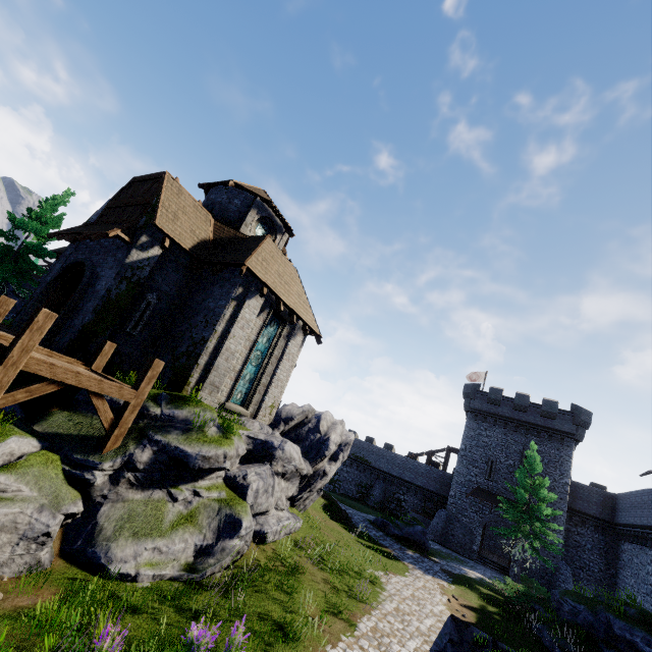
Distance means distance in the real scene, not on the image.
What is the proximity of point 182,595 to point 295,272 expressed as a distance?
1493cm

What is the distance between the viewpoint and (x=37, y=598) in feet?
20.6

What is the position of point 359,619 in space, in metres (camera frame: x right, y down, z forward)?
(1.07, 9.51, 10.55)

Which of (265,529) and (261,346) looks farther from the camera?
(261,346)

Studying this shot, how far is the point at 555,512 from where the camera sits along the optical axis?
24312 mm

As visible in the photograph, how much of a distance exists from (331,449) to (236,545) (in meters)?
8.07

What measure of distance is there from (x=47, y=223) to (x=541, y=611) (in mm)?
37028

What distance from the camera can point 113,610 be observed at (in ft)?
21.9

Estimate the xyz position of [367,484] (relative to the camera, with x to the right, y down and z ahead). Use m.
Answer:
(5.32, 20.41, 42.00)

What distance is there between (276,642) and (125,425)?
6674 millimetres

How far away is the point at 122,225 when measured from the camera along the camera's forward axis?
506 inches

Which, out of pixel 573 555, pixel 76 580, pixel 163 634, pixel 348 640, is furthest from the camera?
pixel 573 555

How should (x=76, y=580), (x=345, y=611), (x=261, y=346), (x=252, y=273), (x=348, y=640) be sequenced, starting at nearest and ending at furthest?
(x=76, y=580) → (x=348, y=640) → (x=345, y=611) → (x=252, y=273) → (x=261, y=346)

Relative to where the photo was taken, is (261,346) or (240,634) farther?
(261,346)

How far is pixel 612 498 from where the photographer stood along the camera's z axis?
30.7 meters

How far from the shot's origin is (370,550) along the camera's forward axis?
19.4 m

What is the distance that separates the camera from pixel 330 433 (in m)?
18.0

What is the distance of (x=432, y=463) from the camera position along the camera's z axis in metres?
43.3

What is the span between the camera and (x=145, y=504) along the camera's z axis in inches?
353

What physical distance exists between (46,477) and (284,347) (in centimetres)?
1056

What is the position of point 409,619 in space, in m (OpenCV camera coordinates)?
(3.08, 10.91, 12.10)

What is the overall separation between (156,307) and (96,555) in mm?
9174

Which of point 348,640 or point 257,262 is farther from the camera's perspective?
point 257,262
